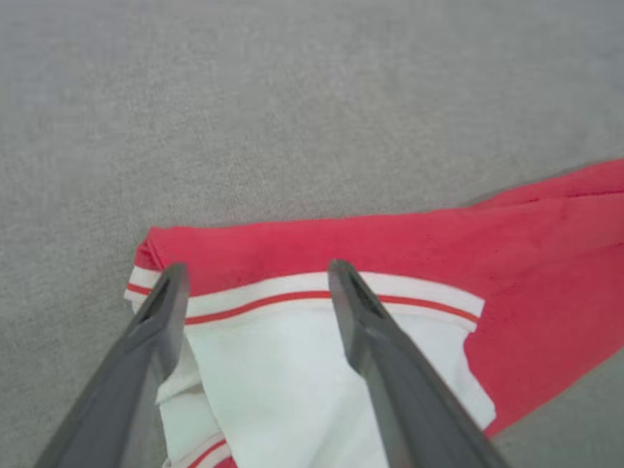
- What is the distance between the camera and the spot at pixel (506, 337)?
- That's 0.228 metres.
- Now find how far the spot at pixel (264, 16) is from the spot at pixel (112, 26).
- About 0.114 metres.
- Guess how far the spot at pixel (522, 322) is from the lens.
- It's 0.233 metres away.
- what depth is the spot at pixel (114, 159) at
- Roughly 0.197 metres from the viewpoint.
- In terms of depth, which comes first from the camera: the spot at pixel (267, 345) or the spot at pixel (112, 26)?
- The spot at pixel (267, 345) is closest.
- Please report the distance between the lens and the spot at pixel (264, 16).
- Close to 0.263 metres.
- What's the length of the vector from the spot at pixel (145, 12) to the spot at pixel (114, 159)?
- I get 0.131 metres.
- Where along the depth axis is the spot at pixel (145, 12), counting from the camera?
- 0.242 metres.
